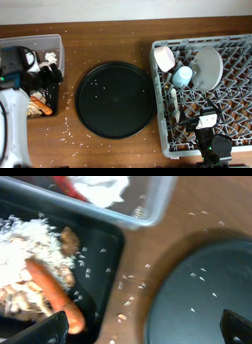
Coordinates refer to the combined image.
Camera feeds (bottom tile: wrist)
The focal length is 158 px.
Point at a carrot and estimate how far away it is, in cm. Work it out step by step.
Position in the image: (56, 304)
Opposite edges: (31, 258), (81, 331)
Size in pixels = sqrt((81 - 31)^2 + (331 - 258)^2) = 88 px
True size: about 13.1 cm
Depth = focal length * true size / size in pixels = 158 * 13.1 / 88 = 23.5 cm
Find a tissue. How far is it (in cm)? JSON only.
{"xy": [99, 186], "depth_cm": 23.9}
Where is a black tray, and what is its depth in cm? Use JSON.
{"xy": [108, 267], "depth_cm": 26.8}
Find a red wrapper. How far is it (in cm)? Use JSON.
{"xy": [68, 186], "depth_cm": 24.5}
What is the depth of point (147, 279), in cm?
28.5
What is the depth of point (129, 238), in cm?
27.8
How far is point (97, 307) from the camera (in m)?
0.264
